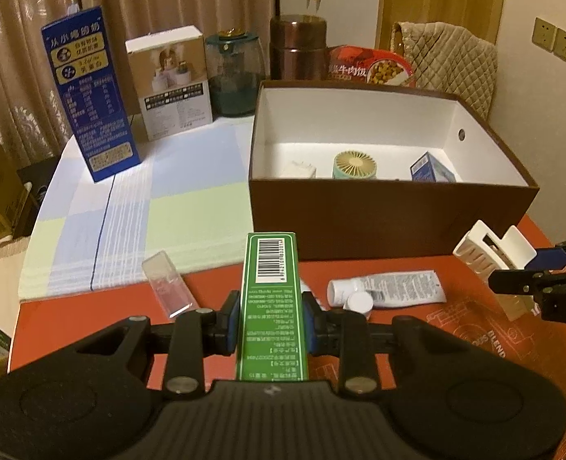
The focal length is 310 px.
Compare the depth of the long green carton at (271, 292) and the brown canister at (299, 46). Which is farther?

brown canister

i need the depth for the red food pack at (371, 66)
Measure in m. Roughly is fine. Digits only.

0.56

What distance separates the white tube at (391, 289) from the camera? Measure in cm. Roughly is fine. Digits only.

31

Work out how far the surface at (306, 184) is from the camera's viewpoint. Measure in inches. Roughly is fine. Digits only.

10

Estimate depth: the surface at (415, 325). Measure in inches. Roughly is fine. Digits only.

3

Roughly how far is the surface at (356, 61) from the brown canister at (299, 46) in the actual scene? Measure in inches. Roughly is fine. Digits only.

6

